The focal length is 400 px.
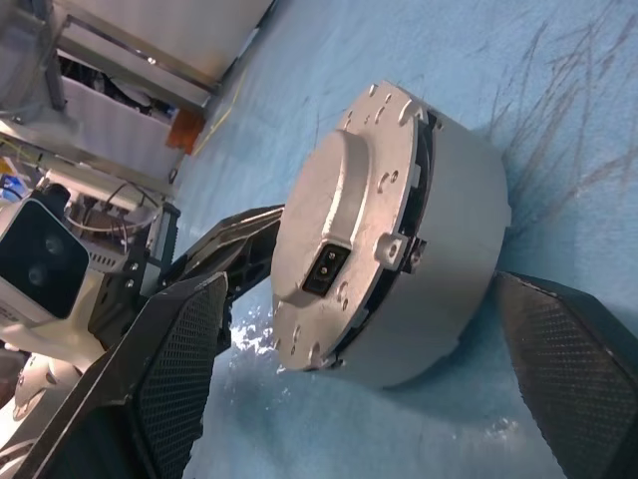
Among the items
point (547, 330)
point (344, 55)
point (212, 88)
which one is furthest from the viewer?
point (212, 88)

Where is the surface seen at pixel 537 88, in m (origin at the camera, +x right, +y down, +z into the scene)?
(0.073, -0.050, 0.128)

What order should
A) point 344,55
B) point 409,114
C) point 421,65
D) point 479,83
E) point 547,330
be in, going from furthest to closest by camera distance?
point 344,55
point 421,65
point 479,83
point 409,114
point 547,330

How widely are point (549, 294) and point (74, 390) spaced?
86mm

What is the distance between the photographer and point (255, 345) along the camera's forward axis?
9.58 inches

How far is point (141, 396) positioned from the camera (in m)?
0.06

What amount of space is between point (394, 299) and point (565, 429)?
4.0 centimetres

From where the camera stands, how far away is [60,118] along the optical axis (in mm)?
860

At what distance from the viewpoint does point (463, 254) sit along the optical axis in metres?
0.09

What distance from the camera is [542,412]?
0.08 m

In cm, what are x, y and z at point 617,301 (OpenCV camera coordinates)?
(7.0, 1.4, 9.0)

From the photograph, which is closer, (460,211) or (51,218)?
(460,211)

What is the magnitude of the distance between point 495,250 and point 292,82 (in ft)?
1.12

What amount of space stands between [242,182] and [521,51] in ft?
1.04

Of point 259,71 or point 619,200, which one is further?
point 259,71

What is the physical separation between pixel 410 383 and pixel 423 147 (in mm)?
80

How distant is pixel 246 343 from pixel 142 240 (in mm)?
107

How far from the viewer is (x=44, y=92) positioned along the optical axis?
0.87 meters

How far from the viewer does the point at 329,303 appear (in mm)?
101

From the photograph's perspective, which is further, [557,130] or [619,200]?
[557,130]

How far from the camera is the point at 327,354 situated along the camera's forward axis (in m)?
0.10

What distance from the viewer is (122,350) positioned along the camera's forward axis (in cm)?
6.6

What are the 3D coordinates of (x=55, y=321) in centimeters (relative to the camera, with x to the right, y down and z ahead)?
(-11.1, 3.4, 16.5)
